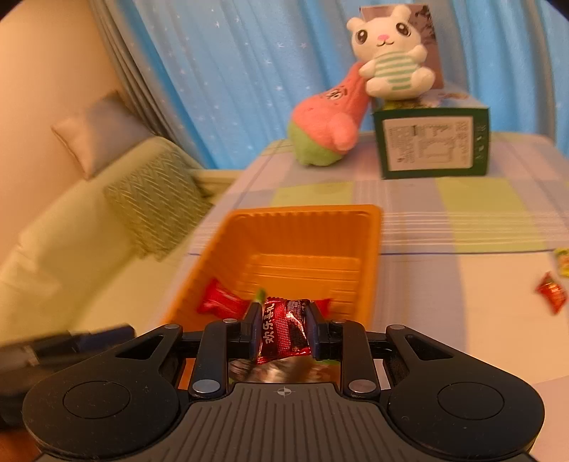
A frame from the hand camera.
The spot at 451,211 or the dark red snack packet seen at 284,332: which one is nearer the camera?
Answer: The nearer one is the dark red snack packet seen at 284,332.
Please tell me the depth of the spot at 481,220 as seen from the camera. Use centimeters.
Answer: I'd estimate 30.1 cm.
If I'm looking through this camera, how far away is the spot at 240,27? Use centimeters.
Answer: About 68.2 cm from the camera.
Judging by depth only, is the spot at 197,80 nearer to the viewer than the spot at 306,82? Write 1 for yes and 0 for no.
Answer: 0
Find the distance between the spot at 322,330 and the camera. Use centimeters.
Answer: I'd estimate 10.1 cm.
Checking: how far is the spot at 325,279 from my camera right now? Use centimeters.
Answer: Roughly 32.8 cm from the viewpoint.
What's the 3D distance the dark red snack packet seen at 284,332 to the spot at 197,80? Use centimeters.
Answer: Roughly 121.4 cm.
